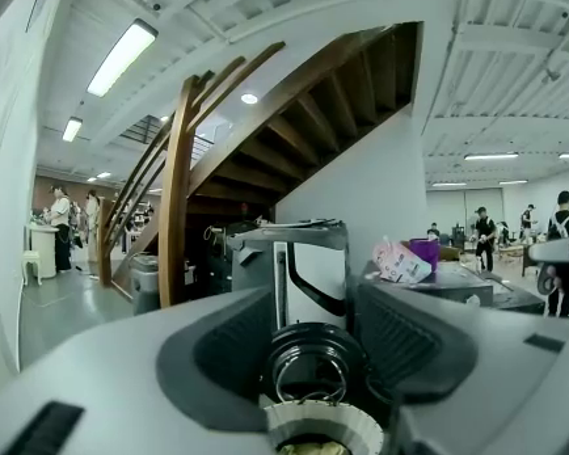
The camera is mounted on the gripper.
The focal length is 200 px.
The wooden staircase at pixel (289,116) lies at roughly 135 centimeters from the camera.
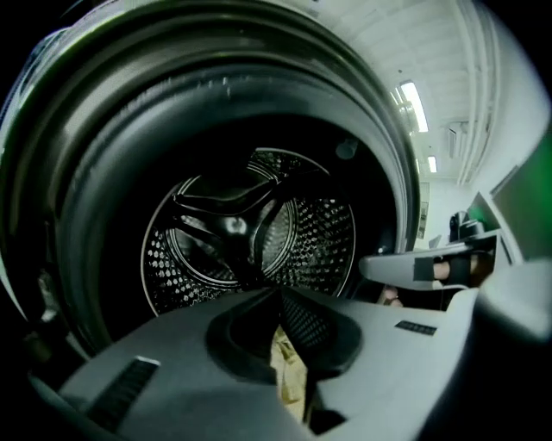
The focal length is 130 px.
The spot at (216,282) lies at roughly 45 centimeters from the camera.
